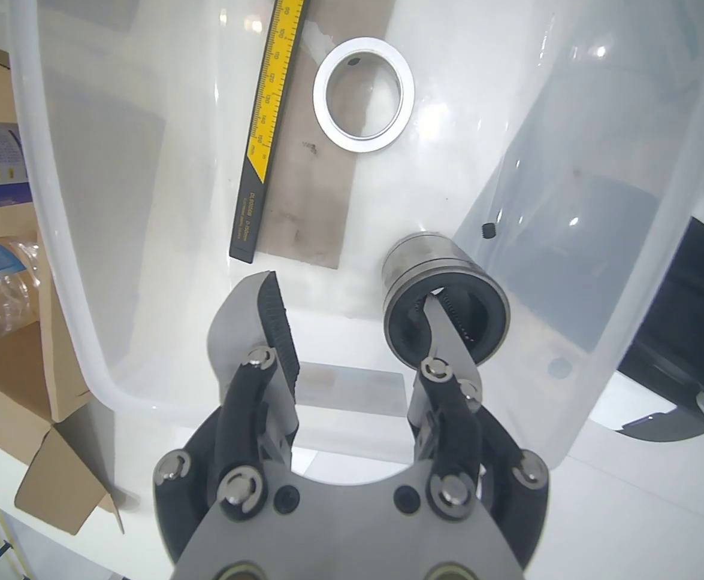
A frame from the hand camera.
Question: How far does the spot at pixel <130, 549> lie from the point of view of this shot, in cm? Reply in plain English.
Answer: Close to 38.2cm.

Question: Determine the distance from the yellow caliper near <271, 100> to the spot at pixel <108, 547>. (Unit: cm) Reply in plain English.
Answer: Roughly 66.6cm in a straight line.

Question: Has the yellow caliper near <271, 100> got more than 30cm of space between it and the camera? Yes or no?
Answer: no

